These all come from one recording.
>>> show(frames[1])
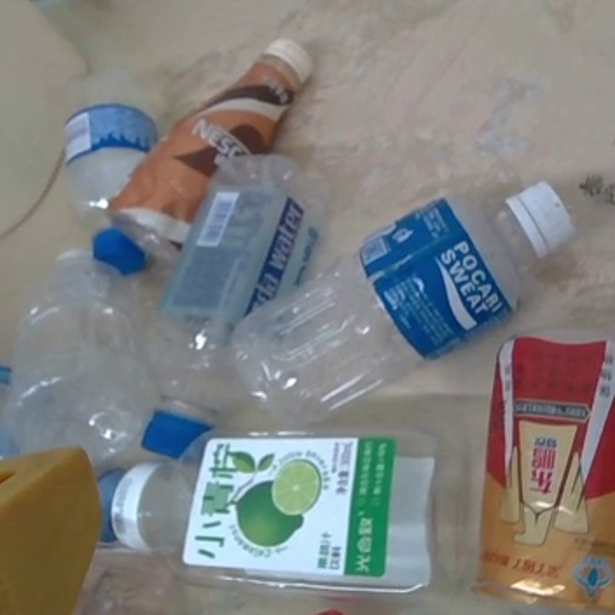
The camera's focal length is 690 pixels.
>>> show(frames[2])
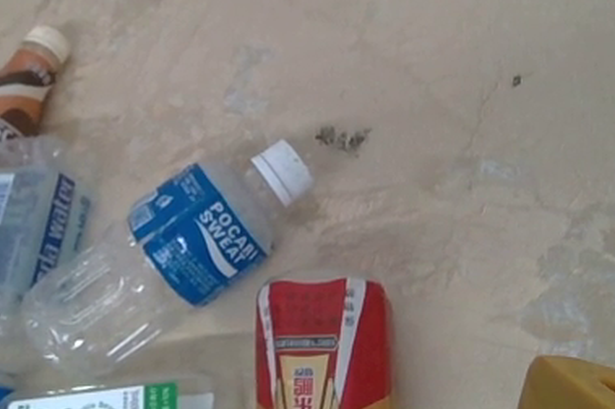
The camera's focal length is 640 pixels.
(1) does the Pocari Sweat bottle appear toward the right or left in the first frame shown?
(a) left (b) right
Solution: (b)
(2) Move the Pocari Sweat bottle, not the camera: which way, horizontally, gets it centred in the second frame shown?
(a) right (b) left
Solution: (a)
